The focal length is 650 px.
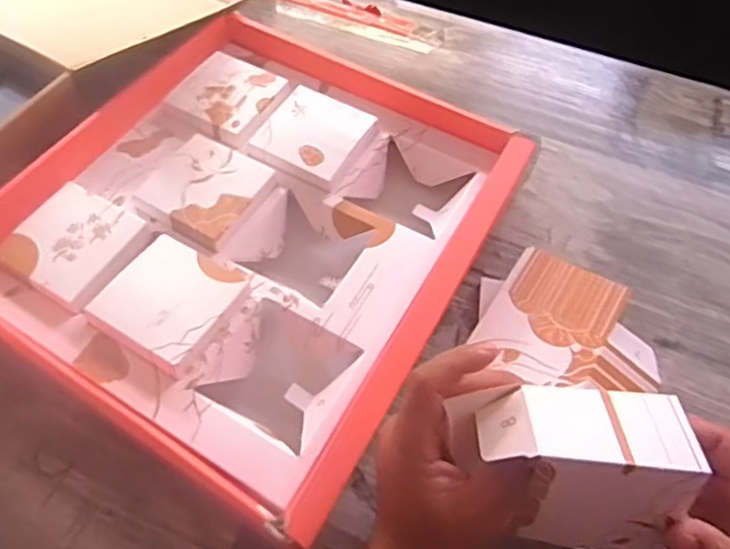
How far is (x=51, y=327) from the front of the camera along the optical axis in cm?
47.1

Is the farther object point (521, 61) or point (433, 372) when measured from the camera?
point (521, 61)

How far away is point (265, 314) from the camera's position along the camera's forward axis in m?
0.496

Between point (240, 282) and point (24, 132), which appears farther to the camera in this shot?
point (24, 132)

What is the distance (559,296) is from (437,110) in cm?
19.7

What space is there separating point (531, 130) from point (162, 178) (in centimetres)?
37.6

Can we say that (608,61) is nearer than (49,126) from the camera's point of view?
No

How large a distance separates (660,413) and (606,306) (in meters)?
0.148

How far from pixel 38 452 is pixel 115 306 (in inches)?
4.61

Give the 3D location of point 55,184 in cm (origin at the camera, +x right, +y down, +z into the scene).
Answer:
(-26.1, -7.6, 53.1)

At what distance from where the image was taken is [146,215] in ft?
1.734

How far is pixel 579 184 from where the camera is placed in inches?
24.87

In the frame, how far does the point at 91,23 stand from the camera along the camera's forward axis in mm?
703

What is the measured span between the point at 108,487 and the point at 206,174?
0.813ft

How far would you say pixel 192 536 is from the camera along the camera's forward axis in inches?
17.75

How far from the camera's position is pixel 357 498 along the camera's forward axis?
1.513 ft

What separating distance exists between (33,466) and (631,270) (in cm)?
49.6

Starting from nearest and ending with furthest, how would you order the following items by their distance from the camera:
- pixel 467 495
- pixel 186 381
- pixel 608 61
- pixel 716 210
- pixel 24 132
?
pixel 467 495 < pixel 186 381 < pixel 24 132 < pixel 716 210 < pixel 608 61

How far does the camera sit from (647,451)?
1.163 feet

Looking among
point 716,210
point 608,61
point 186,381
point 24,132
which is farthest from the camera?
point 608,61

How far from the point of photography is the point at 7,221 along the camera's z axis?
0.509 meters

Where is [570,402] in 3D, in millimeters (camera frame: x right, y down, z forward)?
(112, 68, 378)

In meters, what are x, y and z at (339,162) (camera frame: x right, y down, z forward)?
(-0.023, -0.098, 0.559)
